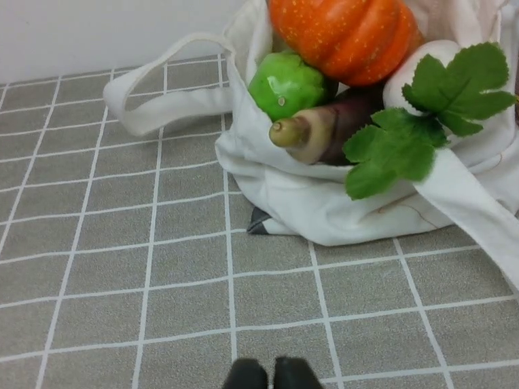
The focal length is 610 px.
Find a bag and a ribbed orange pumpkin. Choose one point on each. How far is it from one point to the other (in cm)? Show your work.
Bag: pixel (469, 195), depth: about 26.5 cm
Ribbed orange pumpkin: pixel (354, 38), depth: about 31.3 cm
Offset in the image plane: about 9.4 cm
Depth offset = 31.3 - 26.5 = 4.8 cm
Total distance = sqrt(offset in the image plane^2 + depth offset^2) = sqrt(9.4^2 + 4.8^2) = 10.6 cm
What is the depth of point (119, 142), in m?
0.433
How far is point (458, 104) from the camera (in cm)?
28.3
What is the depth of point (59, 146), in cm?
43.6
